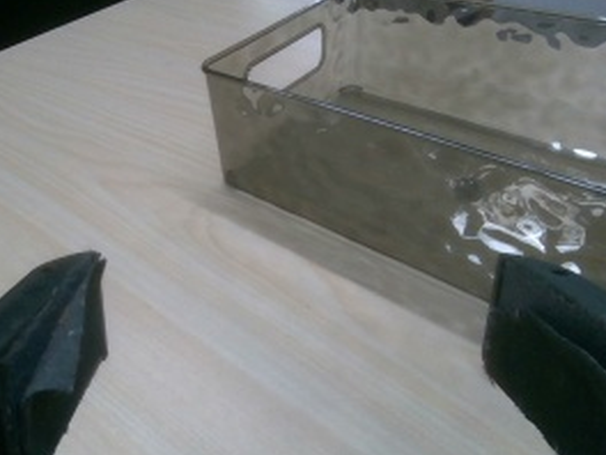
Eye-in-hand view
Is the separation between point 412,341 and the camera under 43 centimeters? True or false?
true
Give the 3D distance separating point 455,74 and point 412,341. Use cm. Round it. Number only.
20
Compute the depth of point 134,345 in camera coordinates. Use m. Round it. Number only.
0.22
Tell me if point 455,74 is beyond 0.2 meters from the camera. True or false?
true
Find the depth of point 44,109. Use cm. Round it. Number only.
40
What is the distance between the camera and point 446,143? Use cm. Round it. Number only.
20
